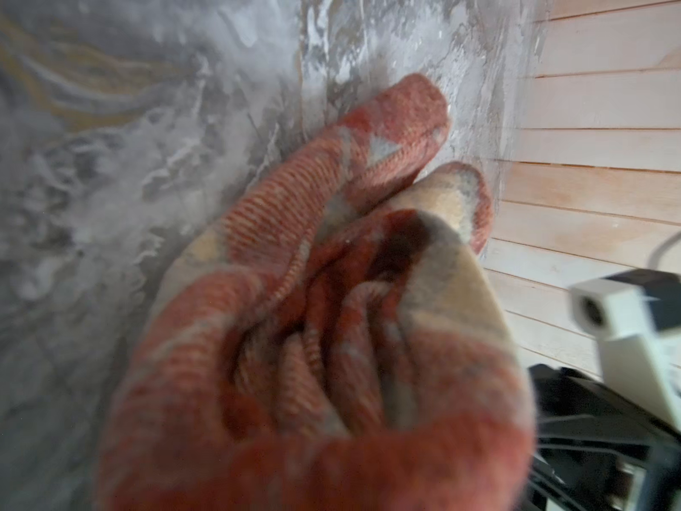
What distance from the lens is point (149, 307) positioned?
60 mm

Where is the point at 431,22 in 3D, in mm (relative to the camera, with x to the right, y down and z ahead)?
(40, -99, 136)

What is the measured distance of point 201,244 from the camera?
6.5cm

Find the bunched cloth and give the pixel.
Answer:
(335, 308)

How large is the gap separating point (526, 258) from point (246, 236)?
0.64 m

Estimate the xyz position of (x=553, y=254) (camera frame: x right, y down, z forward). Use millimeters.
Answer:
(383, 0, 557)

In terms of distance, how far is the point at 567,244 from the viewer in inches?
21.22

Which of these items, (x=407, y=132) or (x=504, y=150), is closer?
(x=407, y=132)

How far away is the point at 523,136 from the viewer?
508 millimetres

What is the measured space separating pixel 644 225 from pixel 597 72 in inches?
8.86

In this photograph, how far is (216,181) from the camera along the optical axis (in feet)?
0.22

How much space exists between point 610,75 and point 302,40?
1.814 feet

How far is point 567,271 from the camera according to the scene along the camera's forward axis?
0.56m

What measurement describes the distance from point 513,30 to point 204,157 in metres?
0.32

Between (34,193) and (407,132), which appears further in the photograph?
(407,132)

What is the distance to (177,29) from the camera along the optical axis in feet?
0.17

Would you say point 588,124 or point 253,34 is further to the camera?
point 588,124

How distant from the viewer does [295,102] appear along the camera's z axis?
0.08 meters
